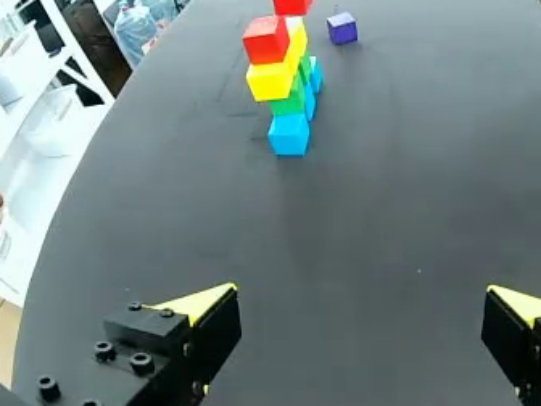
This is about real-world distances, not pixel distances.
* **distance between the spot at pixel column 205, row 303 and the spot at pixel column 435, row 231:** 213 millimeters
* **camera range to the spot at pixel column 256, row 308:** 267 millimeters
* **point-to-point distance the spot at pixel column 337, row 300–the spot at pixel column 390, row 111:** 197 millimeters
